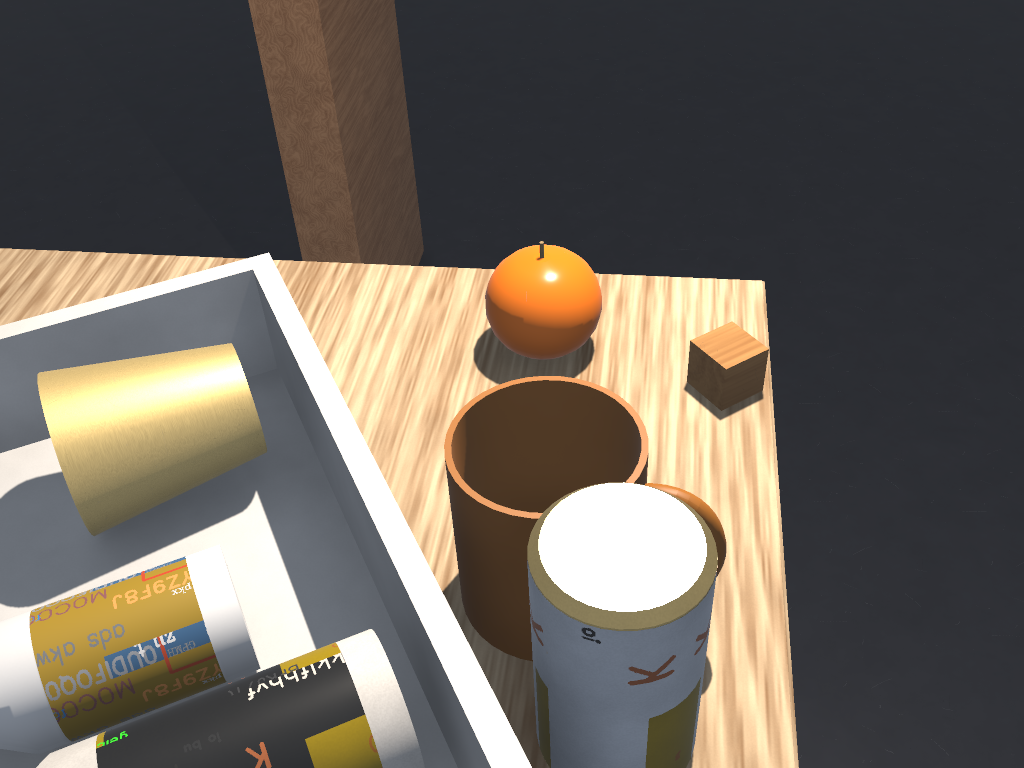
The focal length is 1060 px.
Q1. Which object has the greater depth, the cube at (727, 365) or the can at (619, 626)?
A1. The cube.

Q2. How far does the point at (519, 542) lie from the point of view of this shot?
A2. 42.3 centimetres.

Q3. How far back from the lens is the cup at (148, 428)?
A3. 50.1 centimetres.

Q4. Camera-to-point at (762, 484) range?
A4. 55.0 centimetres.

Q5. the depth at the point at (131, 407)?
A5. 50.0 centimetres.

Q6. Checking: how far is the can at (619, 626) from the point at (661, 151)?
A6. 233.6 centimetres.

Q7. Compute the norm of the vector from the cup at (148, 428) to the cube at (727, 365).
A7. 30.1 centimetres.

